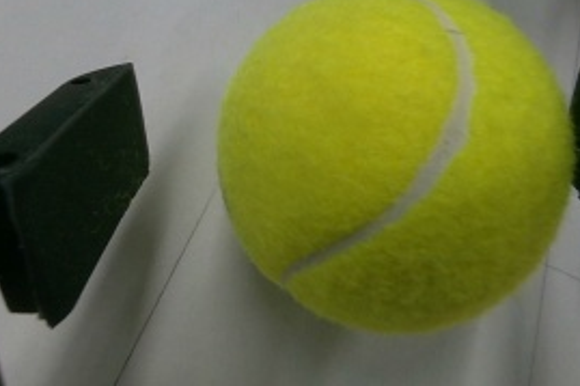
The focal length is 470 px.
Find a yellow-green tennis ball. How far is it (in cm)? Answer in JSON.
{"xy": [397, 143], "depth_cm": 6.3}
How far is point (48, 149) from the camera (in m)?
0.06
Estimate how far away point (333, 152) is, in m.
0.06
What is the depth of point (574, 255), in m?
0.14
